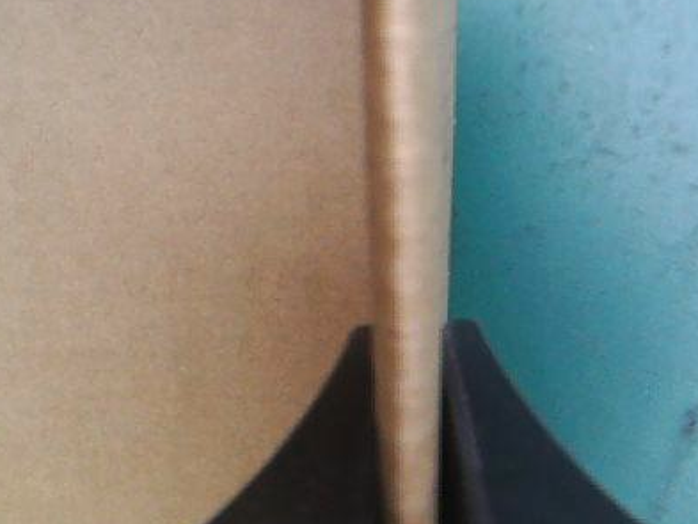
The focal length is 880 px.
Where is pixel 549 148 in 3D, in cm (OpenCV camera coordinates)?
(5.9, -3.3, 25.5)

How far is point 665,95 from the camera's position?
0.245m

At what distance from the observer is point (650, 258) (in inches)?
9.84

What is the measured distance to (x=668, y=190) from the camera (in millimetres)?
247

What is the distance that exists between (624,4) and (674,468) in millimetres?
133

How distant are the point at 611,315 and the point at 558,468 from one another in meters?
0.178

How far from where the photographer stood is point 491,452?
0.088 m

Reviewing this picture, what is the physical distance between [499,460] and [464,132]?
0.606ft

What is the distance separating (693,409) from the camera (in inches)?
9.85

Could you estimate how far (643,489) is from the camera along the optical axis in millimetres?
256

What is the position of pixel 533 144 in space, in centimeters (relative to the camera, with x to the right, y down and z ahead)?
(5.5, -3.5, 25.6)

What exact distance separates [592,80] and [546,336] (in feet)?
0.251

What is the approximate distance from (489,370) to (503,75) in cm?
16.9

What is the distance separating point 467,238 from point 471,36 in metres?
0.061

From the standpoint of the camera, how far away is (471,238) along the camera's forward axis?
0.862ft

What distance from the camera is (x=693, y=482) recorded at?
252 millimetres

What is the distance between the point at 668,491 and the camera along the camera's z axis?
0.254 meters

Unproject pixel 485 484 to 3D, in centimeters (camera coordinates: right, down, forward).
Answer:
(1.3, 2.0, 8.3)
